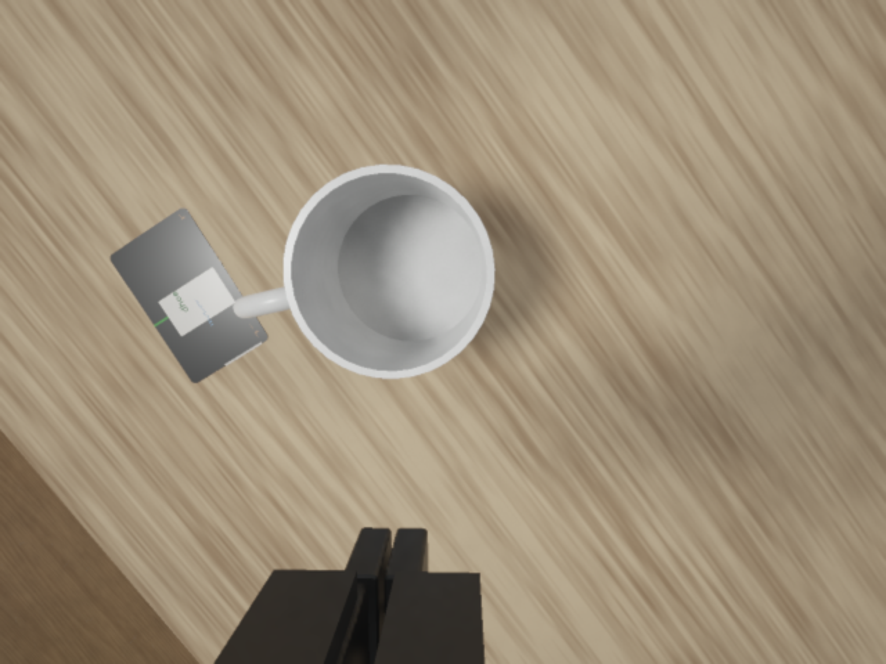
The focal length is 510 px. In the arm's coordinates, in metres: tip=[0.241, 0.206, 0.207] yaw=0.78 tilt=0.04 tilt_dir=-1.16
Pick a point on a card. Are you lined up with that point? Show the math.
Card: pixel (187, 295)
Going straight down, the gripper lands at: (440, 383)
Offset right in the image ≈ -0.142 m
Offset up in the image ≈ 0.049 m
Image right, in the arm's axes = (cos(yaw), sin(yaw)) = (cos(0.78), sin(0.78)) = (0.711, 0.703)
Image up, in the arm's axes = (-sin(yaw), cos(yaw)) = (-0.703, 0.711)
Move = offset right × image right + offset up × image up = -0.142 × (0.711, 0.703) + 0.049 × (-0.703, 0.711) = (-0.135, -0.065) m
New position = tip + move = (0.241, 0.206) + (-0.135, -0.065) = (0.106, 0.141) m
Length of the move = √((-0.135)² + (-0.065)²) = 0.150 m
Lined up (within 0.02 m)? 0.150 ≥ 0.02, so no
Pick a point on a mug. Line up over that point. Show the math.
Mug: pixel (384, 273)
Going straight down, the gripper lands at: (440, 383)
Offset right in the image ≈ -0.030 m
Offset up in the image ≈ 0.062 m
Image right, in the arm's axes = (cos(yaw), sin(yaw)) = (cos(0.78), sin(0.78)) = (0.711, 0.703)
Image up, in the arm's axes = (-sin(yaw), cos(yaw)) = (-0.703, 0.711)
Move = offset right × image right + offset up × image up = -0.030 × (0.711, 0.703) + 0.062 × (-0.703, 0.711) = (-0.065, 0.023) m
New position = tip + move = (0.241, 0.206) + (-0.065, 0.023) = (0.176, 0.229) m
Length of the move = √((-0.065)² + 0.023²) = 0.069 m
Already lined up (within 0.02 m)? 0.069 ≥ 0.02, so no
